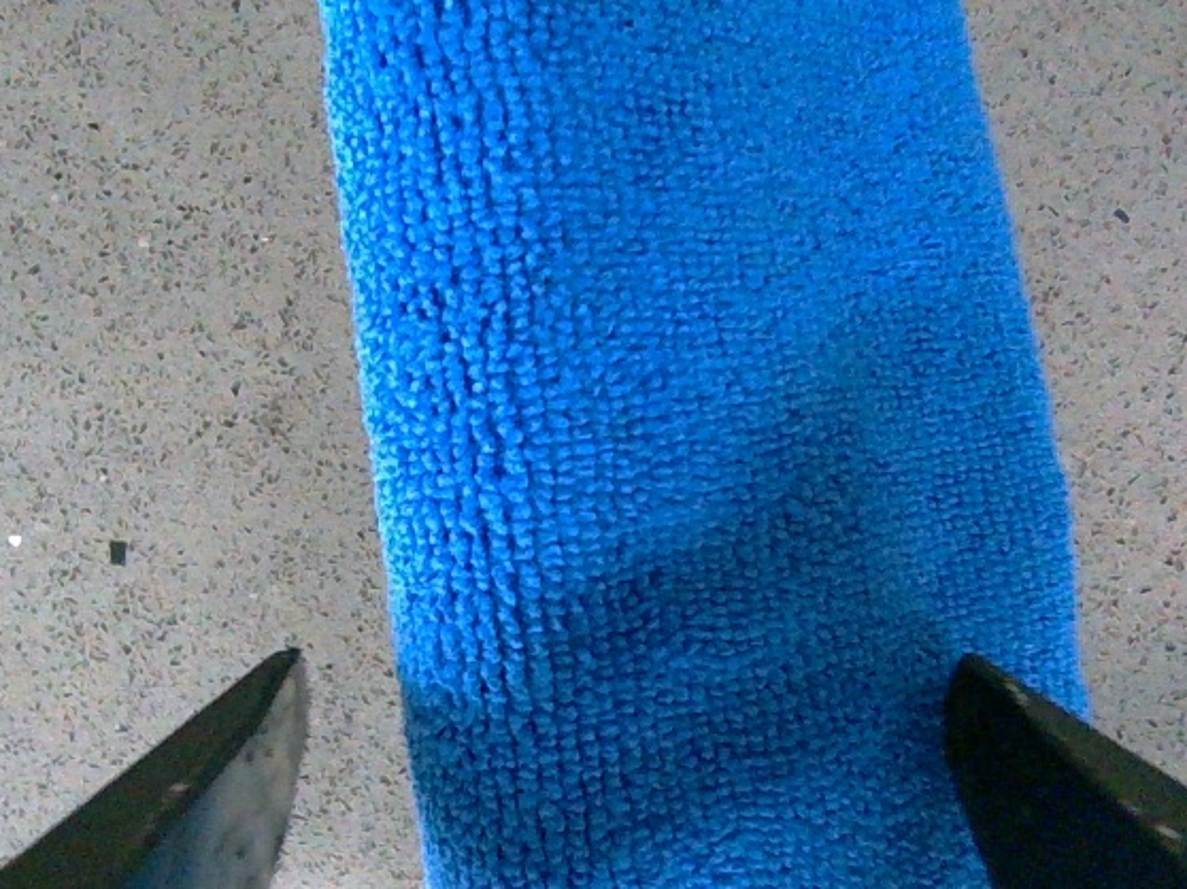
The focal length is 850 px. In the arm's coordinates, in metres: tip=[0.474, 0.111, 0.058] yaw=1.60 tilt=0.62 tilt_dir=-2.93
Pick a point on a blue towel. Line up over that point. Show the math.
Blue towel: pixel (707, 409)
Where the gripper would land: (614, 686)
Gap right in the image: about 0.010 m
Gap up in the image: about 0.031 m
Image right, in the arm's axes = (cos(yaw), sin(yaw)) = (cos(1.60), sin(1.60)) = (-0.029, 1.000)
Image up, in the arm's axes = (-sin(yaw), cos(yaw)) = (-1.000, -0.029)
Move = gap right * image right + gap up * image up = 0.010 * (-0.029, 1.000) + 0.031 * (-1.000, -0.029) = (-0.031, 0.009) m
New position = tip + move = (0.474, 0.111) + (-0.031, 0.009) = (0.443, 0.120) m
Distance to move = sqrt((-0.031)^2 + 0.009^2) = 0.032 m
Lined up already (within 0.02 m)? 0.032 >= 0.02, so no
